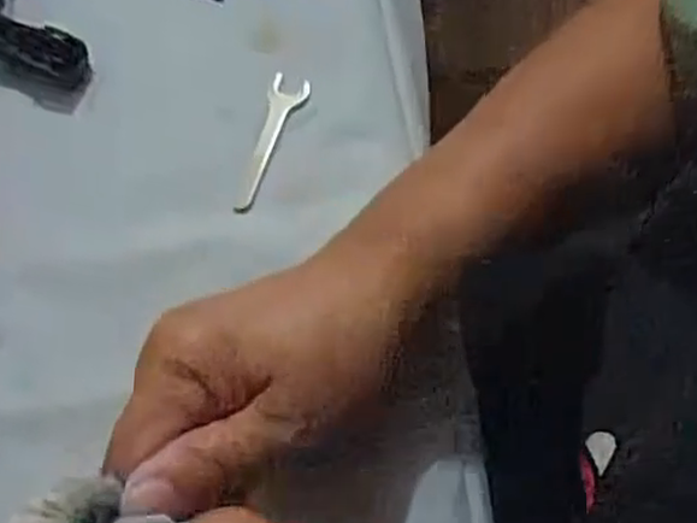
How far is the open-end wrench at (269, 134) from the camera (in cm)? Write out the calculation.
Opposite edges: (288, 86), (238, 214)
Physical size parallel to the image plane ≈ 5.9 cm
Size in pixels = √((288 - 238)² + (214 - 86)²) = 137 px
Focal length ≈ 820 px
Depth = focal length · physical size / size in pixels = 820 · 5.9 / 137 = 35.3 cm
